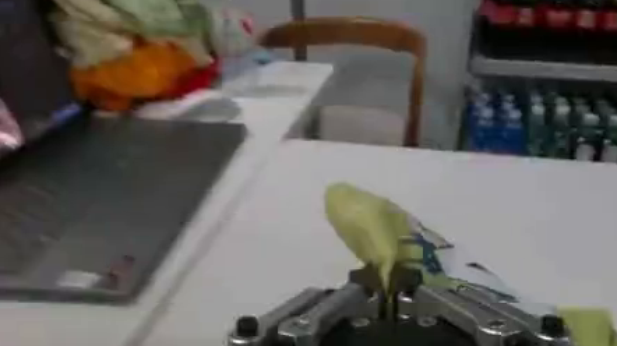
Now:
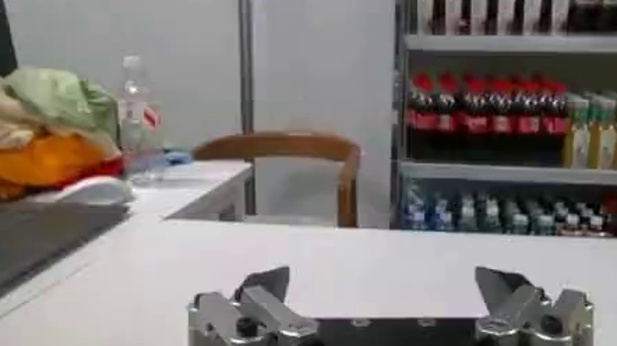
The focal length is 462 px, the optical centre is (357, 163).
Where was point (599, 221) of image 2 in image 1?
out of view
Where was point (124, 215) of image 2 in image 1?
[244, 135]
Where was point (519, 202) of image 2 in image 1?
[591, 101]
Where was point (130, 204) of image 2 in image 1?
[242, 121]
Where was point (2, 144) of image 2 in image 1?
[105, 55]
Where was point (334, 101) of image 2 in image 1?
out of view
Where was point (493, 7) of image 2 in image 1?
out of view
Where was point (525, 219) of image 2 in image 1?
[596, 118]
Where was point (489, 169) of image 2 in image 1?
[567, 68]
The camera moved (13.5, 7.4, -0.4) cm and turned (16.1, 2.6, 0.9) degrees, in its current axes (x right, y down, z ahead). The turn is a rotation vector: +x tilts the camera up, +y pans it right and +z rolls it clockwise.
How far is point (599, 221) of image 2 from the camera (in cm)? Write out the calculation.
Same point in image 1: out of view, so can't triangulate
Depth by eye ≈ 129.1 cm
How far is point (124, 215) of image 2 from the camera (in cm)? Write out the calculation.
Same point in image 1: (244, 135)
Lens distortion: small
Without the rotation = (244, 135) rotated by (-16.1, -2.6, -0.9) degrees = (219, 269)
Shift in x = 219 − 124 = 95 px
Pixels from centre = 219 − 357 = -138 px
Depth = (focal length × move right − pixels from centre × move ahead) / shift = (462 × 13.5 − (-138) × (-0.4)) / 95 = (6237 − 55.2) / 95 = 6181.8 / 95 = 65.1 cm
